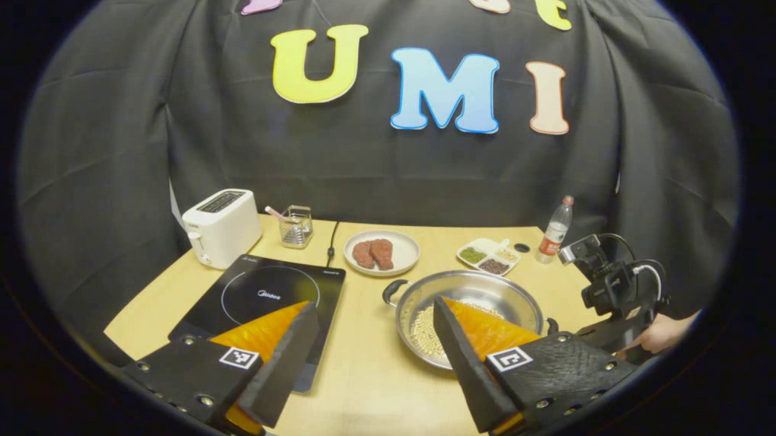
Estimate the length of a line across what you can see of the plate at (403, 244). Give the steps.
Physical span ≈ 22.4 cm
Edges: (344, 253), (419, 253)
Apparent span = 419 - 344 = 75 px
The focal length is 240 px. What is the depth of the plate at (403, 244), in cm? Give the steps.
Distance = focal length · physical span / apparent span = 240 · 22.4 / 75 = 71.7 cm
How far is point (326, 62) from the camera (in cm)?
73.5
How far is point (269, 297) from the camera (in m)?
0.420
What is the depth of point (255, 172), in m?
0.862
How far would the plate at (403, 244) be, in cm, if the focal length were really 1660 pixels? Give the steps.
Distance = focal length · physical span / apparent span = 1660 · 22.4 / 75 = 495.8 cm
